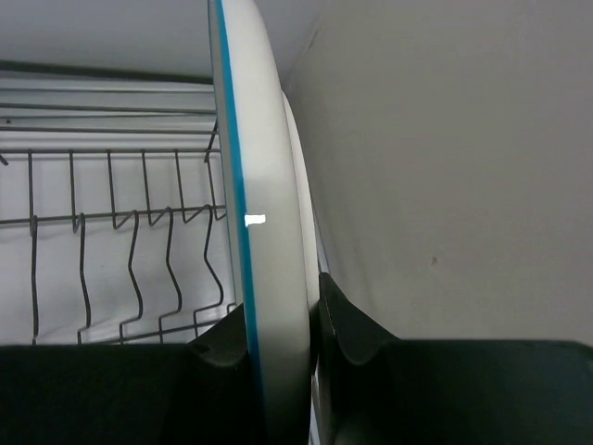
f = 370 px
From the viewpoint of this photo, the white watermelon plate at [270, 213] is 7.3 cm away.
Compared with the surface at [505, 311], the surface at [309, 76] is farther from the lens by 18.9 cm.
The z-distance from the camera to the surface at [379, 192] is 34.0 cm.
